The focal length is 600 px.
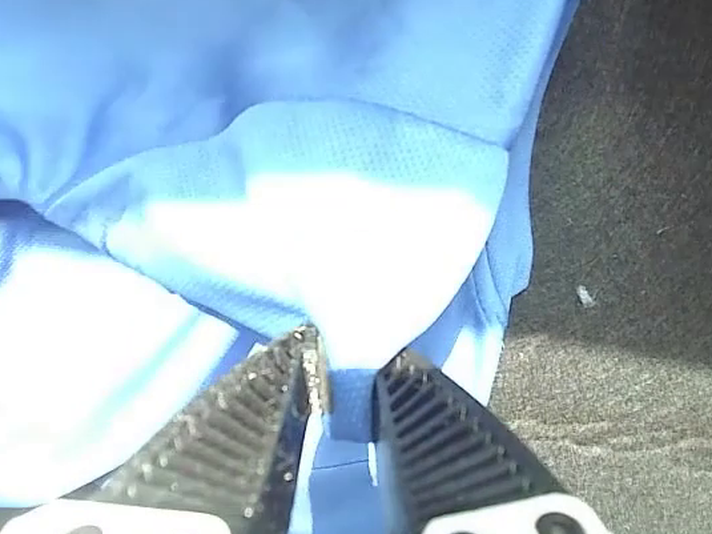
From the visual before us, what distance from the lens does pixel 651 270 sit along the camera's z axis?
22.5cm

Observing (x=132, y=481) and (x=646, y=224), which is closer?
(x=132, y=481)

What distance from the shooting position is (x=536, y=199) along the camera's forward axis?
0.220 m

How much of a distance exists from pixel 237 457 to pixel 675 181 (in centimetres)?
19.3

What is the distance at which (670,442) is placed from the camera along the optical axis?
237mm

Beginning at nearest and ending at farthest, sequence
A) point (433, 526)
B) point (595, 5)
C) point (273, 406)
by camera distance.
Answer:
point (433, 526) < point (273, 406) < point (595, 5)

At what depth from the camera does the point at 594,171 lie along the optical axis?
0.218 m

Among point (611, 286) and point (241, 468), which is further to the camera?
point (611, 286)

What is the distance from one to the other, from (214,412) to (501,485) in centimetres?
4.8

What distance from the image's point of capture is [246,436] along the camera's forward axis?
99 millimetres

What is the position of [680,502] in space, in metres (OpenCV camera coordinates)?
(0.128, 0.093, 0.242)

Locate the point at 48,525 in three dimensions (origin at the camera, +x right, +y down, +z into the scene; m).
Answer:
(-0.038, 0.032, 0.077)

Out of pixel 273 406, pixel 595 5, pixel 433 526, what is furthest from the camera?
pixel 595 5

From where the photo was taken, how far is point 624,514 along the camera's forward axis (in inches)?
9.54

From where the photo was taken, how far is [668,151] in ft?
0.712

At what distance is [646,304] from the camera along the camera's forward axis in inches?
8.95

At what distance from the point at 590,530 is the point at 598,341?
0.542 feet

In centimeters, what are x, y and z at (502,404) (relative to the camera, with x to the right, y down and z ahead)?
(5.6, 5.3, 23.4)

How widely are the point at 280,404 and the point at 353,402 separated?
0.094ft

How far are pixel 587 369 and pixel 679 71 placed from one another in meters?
0.113

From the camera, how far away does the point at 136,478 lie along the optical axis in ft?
0.290

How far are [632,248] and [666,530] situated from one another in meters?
0.115

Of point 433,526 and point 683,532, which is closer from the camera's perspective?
point 433,526
